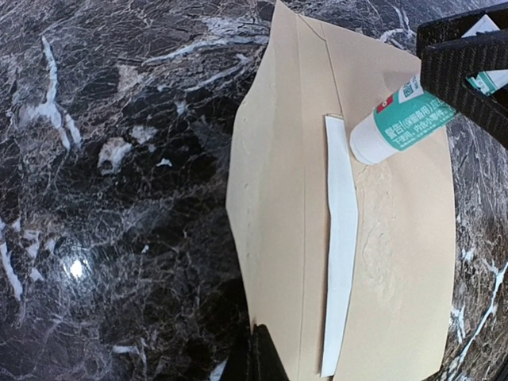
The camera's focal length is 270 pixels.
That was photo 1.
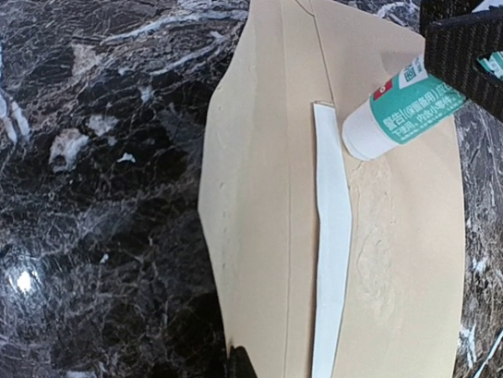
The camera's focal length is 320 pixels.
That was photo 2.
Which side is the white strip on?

right

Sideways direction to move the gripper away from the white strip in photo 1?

left

